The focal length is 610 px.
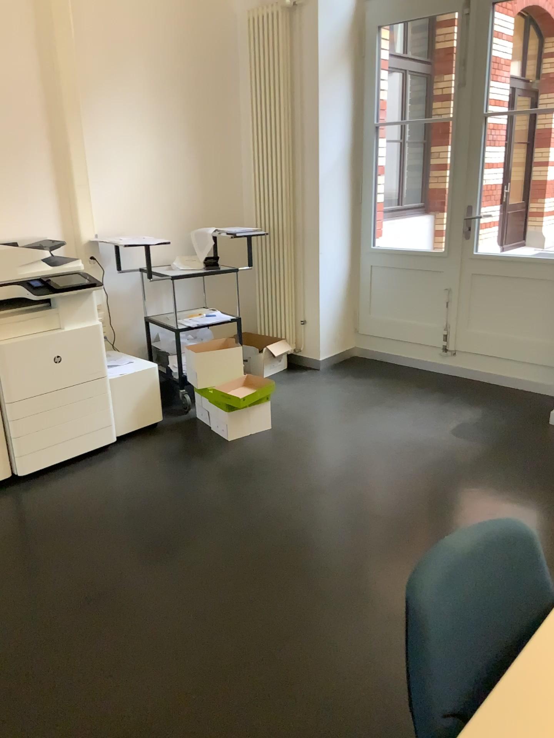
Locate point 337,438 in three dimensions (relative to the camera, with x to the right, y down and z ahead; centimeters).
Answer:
(36, 45, 360)

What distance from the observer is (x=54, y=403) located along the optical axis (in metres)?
3.23

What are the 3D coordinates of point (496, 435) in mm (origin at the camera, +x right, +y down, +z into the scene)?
(1280, 432, 3559)

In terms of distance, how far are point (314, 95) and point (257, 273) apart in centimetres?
135

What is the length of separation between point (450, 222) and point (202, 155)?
74.5 inches

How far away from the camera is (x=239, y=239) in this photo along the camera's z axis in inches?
166

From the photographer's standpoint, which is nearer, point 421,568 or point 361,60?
point 421,568

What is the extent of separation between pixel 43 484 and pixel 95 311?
953 mm

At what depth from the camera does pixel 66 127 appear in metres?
3.78

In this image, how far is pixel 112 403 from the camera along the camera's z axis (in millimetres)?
3549

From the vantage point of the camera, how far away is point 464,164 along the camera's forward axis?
13.6ft

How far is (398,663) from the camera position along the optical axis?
6.39 feet

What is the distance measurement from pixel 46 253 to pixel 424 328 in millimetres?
2737

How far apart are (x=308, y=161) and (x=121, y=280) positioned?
1.60 m

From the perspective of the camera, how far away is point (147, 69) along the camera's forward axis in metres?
4.14

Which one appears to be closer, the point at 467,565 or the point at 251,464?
the point at 467,565

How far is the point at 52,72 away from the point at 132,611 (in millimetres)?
3117

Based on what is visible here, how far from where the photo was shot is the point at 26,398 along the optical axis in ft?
10.2

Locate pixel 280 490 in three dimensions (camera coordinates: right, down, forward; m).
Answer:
(0.02, 0.64, 3.03)

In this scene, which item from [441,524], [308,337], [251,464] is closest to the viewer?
[441,524]

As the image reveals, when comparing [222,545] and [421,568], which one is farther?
[222,545]

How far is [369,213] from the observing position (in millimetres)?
4824

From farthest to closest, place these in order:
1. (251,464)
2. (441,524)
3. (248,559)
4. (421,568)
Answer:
(251,464) > (441,524) > (248,559) > (421,568)
